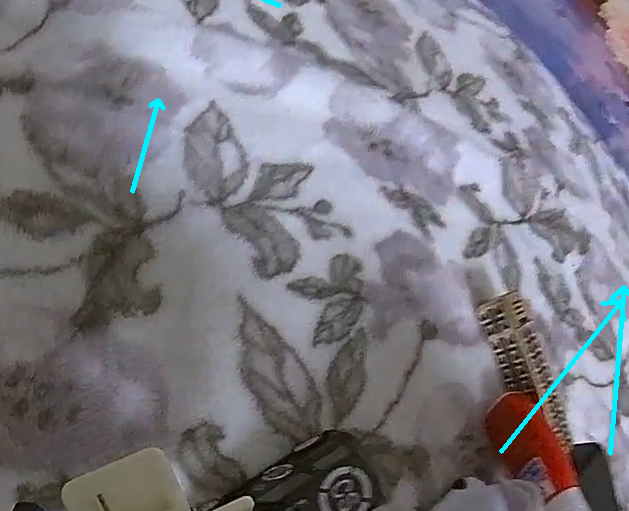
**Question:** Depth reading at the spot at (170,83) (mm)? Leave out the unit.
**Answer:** 224

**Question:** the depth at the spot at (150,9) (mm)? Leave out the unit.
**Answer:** 237

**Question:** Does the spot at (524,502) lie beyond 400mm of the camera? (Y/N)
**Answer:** N

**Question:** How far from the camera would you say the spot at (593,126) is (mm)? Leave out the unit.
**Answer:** 429

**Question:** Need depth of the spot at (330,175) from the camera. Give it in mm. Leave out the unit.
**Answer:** 245

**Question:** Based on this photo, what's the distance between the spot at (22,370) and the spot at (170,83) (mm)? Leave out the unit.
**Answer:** 137

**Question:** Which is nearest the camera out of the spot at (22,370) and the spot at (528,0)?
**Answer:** spot at (22,370)

